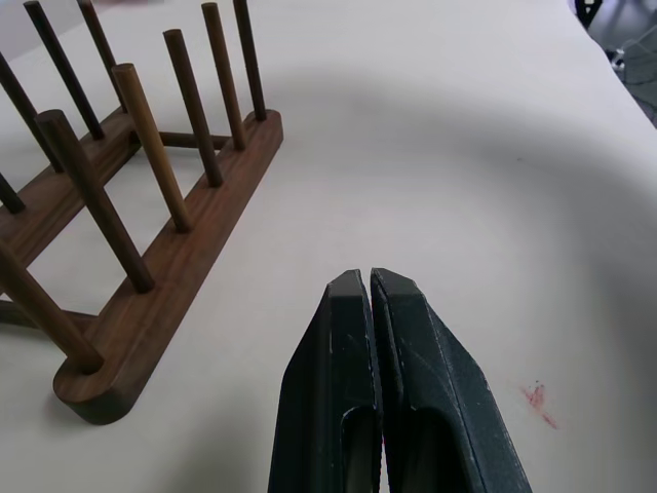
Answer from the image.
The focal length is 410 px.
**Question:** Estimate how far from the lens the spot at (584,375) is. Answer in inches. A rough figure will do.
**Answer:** Close to 6 in.

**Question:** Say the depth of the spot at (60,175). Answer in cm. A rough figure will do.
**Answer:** The camera is 23 cm from the spot at (60,175).

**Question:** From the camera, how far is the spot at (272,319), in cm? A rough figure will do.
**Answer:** The depth is 18 cm.

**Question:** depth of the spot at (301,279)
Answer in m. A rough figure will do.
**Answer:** The spot at (301,279) sits about 0.19 m away.

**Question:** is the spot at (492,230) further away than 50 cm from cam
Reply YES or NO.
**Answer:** NO

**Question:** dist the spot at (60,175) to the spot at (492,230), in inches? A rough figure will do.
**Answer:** ~10 in

